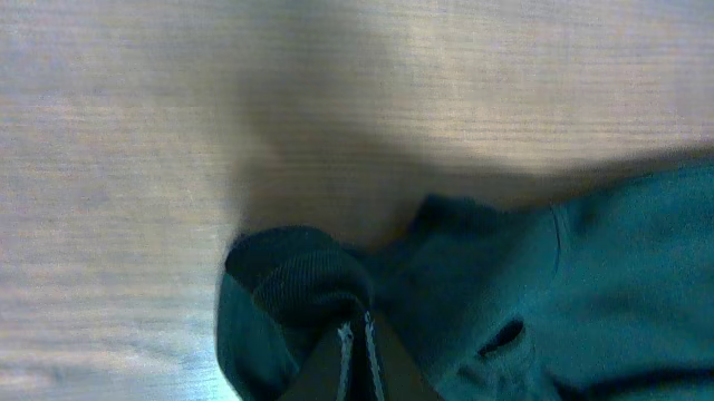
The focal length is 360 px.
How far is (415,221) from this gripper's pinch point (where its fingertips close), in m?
0.121

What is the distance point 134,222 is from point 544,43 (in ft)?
0.857

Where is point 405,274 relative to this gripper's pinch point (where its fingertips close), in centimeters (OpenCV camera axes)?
(2.6, 0.6, 10.1)

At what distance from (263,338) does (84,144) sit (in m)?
0.135

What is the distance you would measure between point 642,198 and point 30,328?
34.8cm

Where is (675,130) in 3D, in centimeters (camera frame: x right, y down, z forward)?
(21.2, -4.7, 24.0)

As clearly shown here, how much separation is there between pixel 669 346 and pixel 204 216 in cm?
30.0

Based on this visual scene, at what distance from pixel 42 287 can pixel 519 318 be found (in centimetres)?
25.5

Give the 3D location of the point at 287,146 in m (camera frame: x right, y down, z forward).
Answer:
(-0.040, -0.030, 0.199)

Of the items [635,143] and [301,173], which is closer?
[301,173]

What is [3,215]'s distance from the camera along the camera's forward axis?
0.578 feet

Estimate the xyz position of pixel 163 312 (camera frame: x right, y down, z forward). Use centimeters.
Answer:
(-10.1, 5.8, 18.6)

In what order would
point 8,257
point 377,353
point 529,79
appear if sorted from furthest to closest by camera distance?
point 529,79 → point 8,257 → point 377,353

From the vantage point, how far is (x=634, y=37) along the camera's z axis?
0.238 metres

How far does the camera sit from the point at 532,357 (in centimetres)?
22.0

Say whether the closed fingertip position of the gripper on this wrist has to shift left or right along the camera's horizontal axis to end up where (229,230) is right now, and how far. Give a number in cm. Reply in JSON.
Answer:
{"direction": "left", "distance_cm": 6.8}

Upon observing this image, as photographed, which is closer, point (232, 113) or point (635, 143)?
point (232, 113)

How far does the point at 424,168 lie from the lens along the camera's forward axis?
21.2cm

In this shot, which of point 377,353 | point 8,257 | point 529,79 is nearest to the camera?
point 377,353

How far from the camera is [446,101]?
215 mm

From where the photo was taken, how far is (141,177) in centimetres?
18.7

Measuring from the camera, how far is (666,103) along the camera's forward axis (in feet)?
0.788

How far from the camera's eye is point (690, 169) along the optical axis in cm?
23.4

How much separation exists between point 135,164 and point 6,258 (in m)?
0.075

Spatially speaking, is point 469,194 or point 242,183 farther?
point 469,194

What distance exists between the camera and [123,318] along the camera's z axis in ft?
0.600

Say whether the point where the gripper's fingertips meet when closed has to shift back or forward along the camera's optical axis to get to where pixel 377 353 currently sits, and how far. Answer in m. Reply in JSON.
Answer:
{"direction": "back", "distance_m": 0.027}
